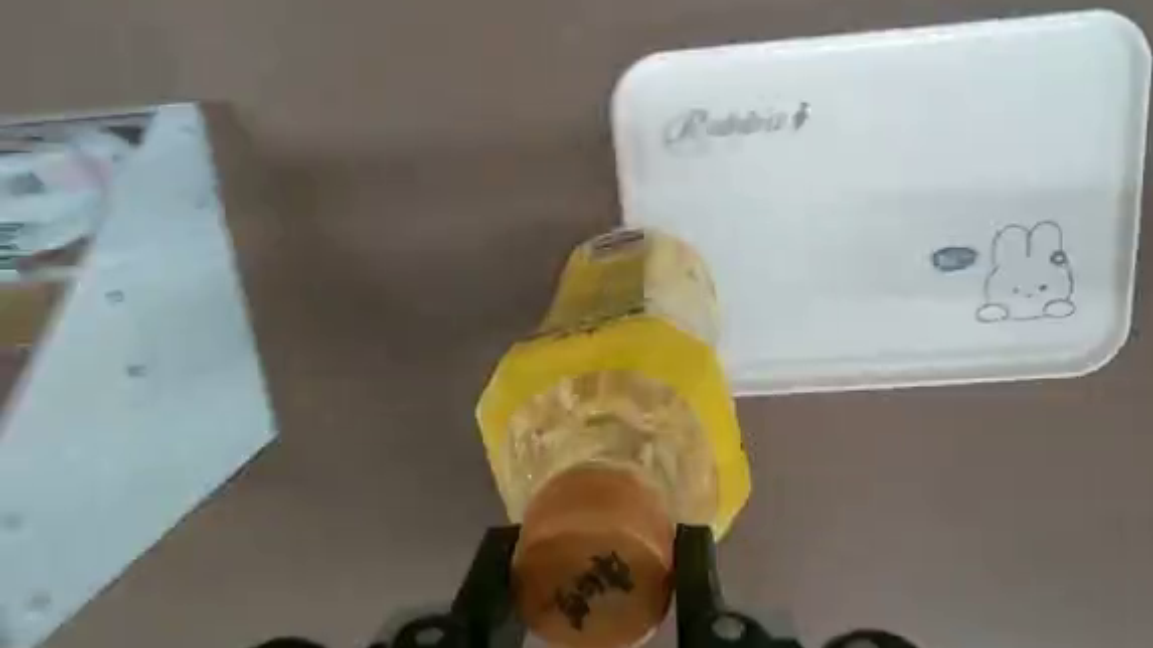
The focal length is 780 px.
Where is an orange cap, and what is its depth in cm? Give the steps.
Position in the image: (592, 554)
Edges: (514, 557), (671, 563)
Size in the image = sqrt((671 - 514)^2 + (563 - 557)^2) = 157 px
Real size ≈ 2.7 cm
Depth = focal length * real size / size in the image = 780 * 2.7 / 157 = 13.4 cm
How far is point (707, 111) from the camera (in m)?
0.469
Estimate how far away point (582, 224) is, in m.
0.496
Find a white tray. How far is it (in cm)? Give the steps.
Position in the image: (910, 202)
Edges: (876, 34), (910, 382)
Size in the image = sqrt((910 - 876)^2 + (382 - 34)^2) = 350 px
Real size ≈ 22.0 cm
Depth = focal length * real size / size in the image = 780 * 22.0 / 350 = 49.0 cm
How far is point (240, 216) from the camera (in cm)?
51.4
